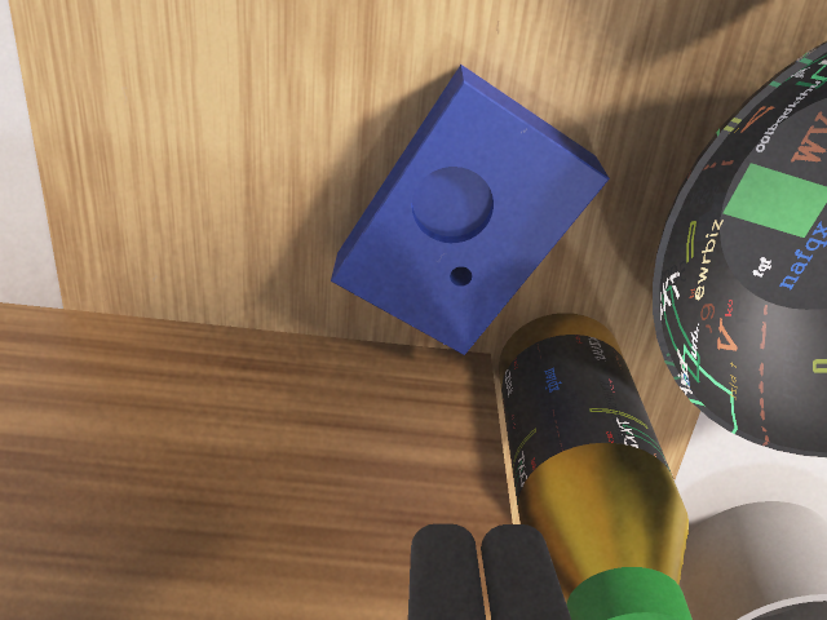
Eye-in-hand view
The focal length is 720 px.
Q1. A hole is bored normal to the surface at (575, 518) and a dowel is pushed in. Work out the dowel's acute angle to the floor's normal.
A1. 66°.

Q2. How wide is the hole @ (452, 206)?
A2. 2.5 centimeters.

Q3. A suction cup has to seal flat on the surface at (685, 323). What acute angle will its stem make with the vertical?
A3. 54°.

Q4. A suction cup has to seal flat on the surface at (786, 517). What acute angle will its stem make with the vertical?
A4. 81°.

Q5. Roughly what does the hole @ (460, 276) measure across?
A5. 0.7 centimeters.

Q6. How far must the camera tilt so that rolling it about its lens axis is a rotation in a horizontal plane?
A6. 30°.

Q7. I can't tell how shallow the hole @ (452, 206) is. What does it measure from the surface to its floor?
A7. 0.5 centimeters.

